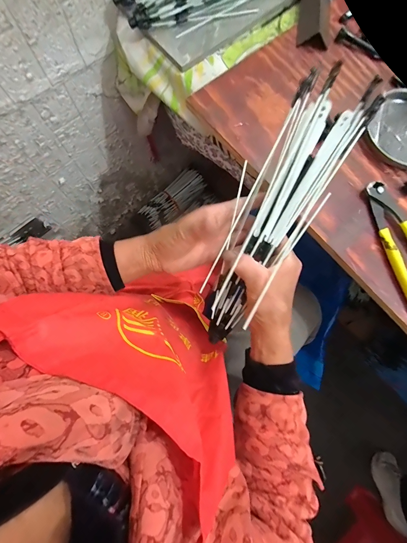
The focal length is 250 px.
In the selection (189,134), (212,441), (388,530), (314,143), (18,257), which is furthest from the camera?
(388,530)

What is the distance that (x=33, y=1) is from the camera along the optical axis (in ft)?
1.281

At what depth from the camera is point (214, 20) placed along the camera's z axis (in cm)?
46.1

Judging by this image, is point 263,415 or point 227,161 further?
point 227,161

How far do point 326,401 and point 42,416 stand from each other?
1377mm

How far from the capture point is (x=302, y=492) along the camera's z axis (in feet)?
0.887

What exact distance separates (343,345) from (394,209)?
2.879ft

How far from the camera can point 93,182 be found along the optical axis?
0.788 meters

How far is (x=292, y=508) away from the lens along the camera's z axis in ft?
0.864

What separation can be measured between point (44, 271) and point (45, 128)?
44.0 cm

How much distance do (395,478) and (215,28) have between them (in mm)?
1378

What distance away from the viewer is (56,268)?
0.294 meters

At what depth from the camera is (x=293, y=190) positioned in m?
0.279

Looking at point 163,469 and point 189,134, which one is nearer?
point 163,469

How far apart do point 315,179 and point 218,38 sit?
1.246ft

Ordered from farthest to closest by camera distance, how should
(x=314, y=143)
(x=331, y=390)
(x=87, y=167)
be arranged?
(x=331, y=390)
(x=87, y=167)
(x=314, y=143)

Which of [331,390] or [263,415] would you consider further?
[331,390]

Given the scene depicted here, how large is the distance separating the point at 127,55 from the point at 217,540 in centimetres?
68.3

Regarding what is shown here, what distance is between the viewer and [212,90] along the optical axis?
16.61 inches

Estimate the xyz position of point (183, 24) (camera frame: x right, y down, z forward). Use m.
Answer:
(-0.036, -0.439, 0.453)

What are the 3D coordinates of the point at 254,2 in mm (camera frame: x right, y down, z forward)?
(94, -491, 465)

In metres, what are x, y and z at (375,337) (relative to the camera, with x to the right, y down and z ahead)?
(0.683, 0.262, 1.011)

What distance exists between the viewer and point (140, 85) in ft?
1.835
